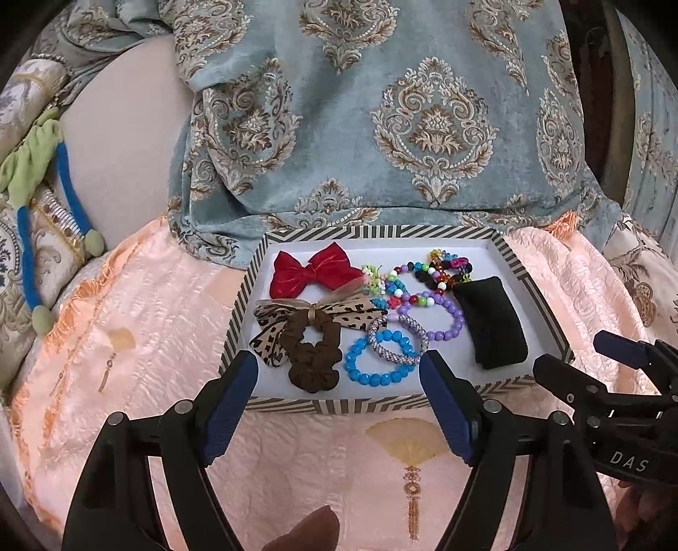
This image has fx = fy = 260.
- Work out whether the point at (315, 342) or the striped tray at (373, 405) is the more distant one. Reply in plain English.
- Of the point at (315, 342) and the striped tray at (373, 405), the camera is farther from the point at (315, 342).
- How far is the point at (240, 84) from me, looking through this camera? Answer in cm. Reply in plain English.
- The estimated depth of the point at (240, 84) from the camera is 29.4 centimeters.
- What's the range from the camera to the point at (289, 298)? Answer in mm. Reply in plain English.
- Relative to the camera, the point at (289, 298) sits at a depth of 284 millimeters.
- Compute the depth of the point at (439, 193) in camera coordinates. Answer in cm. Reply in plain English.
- The range from the camera to the point at (439, 193) is 37.8 centimeters.
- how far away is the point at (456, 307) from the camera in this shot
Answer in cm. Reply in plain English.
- The distance between the lens and the point at (456, 307) is 26.6 centimeters.
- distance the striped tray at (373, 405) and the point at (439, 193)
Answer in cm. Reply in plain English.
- distance from the striped tray at (373, 405) to the point at (439, 193) is roughly 33.8 centimeters
